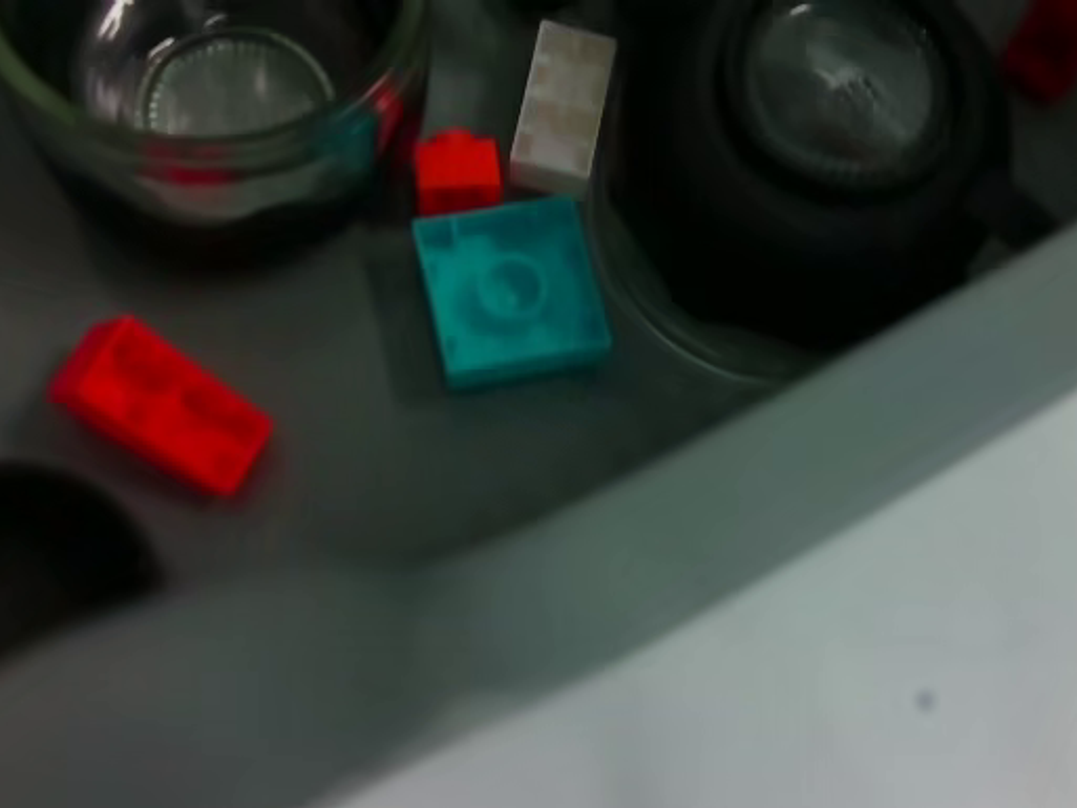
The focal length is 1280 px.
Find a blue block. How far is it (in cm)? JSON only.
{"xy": [513, 292], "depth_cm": 24.3}
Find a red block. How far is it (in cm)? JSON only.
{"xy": [127, 383], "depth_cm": 22.3}
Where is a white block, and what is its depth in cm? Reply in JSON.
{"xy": [574, 61], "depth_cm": 25.2}
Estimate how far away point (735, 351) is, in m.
0.247
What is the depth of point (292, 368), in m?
0.242
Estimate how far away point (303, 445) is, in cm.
23.8
